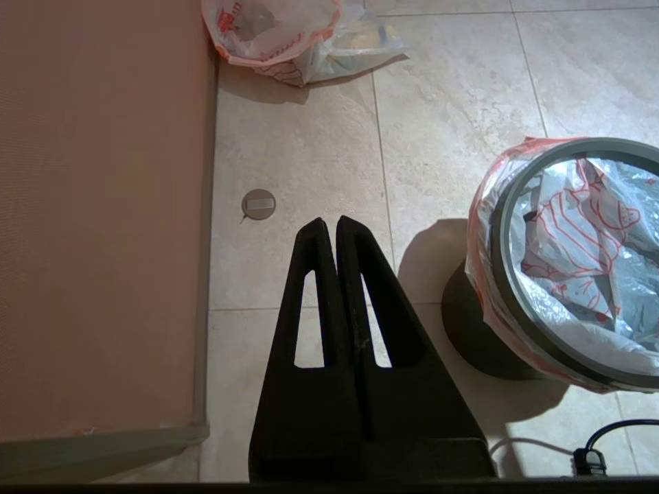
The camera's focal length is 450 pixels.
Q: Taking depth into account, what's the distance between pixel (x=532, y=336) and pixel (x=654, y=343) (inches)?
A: ~4.7 in.
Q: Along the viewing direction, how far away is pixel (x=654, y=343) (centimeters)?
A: ~46.0 cm.
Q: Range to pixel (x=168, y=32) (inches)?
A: ~21.8 in.
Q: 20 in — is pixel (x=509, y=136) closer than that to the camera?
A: No.
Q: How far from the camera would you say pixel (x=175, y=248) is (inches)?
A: ~20.9 in.
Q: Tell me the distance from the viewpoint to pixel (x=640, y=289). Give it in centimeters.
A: ~48.2 cm.
